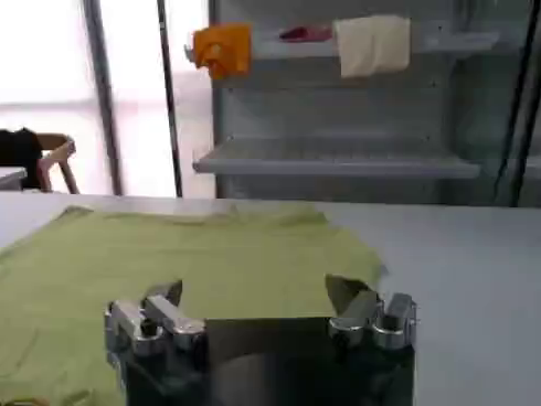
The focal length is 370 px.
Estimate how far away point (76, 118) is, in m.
2.01
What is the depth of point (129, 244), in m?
0.53
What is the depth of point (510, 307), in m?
0.36
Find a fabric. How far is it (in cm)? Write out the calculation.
Location: (372, 36)
Opposite edges: (338, 50), (409, 40)
Size in the image = sqrt((409 - 338)**2 + (50 - 40)**2) = 72 px
Real size ~ 19.4 cm
Depth = focal length * real size / size in the image = 370 * 19.4 / 72 = 99.7 cm
